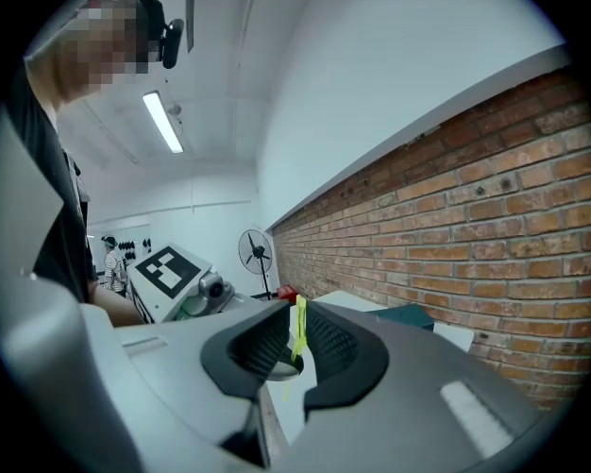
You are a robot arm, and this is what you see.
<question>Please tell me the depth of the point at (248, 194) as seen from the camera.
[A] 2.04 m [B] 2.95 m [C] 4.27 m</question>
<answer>[B] 2.95 m</answer>
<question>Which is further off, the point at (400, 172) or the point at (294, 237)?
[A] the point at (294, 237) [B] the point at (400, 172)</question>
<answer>[A] the point at (294, 237)</answer>
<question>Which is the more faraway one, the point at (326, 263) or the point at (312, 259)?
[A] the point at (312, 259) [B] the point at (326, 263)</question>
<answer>[A] the point at (312, 259)</answer>
